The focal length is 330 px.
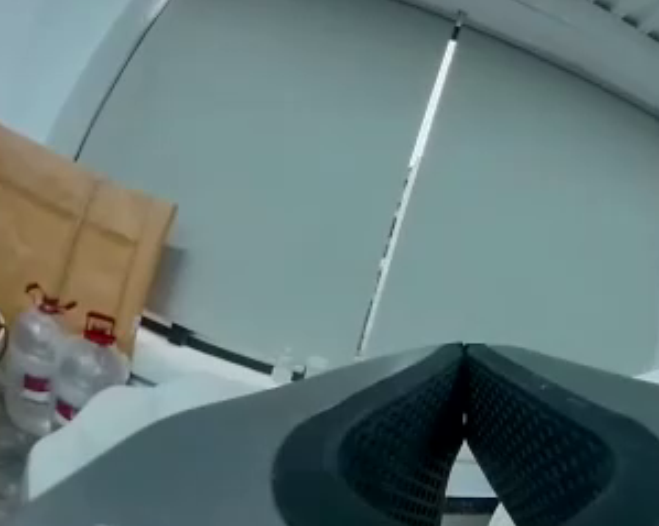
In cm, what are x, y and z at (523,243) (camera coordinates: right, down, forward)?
(103.7, -7.4, 160.9)

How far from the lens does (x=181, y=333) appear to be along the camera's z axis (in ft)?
5.76

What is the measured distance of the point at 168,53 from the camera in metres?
1.79

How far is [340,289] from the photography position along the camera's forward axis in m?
1.69

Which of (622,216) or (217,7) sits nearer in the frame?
(622,216)

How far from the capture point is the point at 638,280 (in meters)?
1.53

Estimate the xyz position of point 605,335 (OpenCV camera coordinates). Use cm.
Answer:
(157.3, 53.8, 156.3)

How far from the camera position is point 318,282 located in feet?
5.58

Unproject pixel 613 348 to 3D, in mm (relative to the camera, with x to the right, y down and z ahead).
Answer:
(1640, 637, 1556)

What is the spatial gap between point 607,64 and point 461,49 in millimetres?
1063

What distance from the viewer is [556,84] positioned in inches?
61.98

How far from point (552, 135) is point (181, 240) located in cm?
216.3

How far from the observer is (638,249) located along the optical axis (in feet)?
5.02

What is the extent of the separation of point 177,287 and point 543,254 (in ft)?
6.33

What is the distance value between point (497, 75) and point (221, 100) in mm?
1622

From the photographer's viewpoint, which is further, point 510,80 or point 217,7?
point 217,7

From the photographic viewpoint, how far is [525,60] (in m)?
1.59

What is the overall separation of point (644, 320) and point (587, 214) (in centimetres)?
84.5

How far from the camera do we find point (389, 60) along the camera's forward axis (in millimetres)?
1674

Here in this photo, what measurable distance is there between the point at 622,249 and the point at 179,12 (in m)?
3.21

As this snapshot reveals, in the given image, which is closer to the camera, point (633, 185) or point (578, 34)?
point (578, 34)
